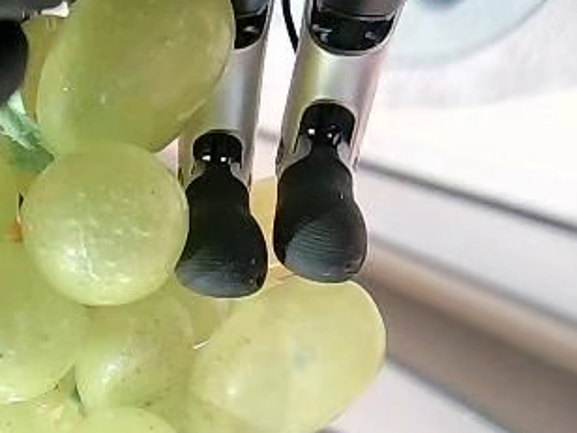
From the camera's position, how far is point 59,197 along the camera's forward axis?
0.094m

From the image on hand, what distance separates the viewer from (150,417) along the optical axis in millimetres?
126

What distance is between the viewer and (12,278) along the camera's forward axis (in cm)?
9.9

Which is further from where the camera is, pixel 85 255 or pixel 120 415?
pixel 120 415

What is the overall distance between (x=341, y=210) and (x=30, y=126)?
65mm

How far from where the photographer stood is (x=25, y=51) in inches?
2.60

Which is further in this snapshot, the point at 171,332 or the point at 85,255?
the point at 171,332

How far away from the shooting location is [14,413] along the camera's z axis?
0.106 m

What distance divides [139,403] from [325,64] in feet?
0.275

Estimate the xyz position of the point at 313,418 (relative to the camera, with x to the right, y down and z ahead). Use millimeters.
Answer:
(7, 51, 148)

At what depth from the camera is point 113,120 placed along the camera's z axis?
0.109m

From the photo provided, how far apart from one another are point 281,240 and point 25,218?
0.166 ft

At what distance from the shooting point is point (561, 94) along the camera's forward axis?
123.0 centimetres

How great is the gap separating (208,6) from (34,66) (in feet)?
0.114

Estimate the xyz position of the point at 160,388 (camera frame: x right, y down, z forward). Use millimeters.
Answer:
(-29, 39, 128)

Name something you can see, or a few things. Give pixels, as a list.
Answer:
- grapes (156, 349)

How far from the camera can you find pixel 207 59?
0.111m
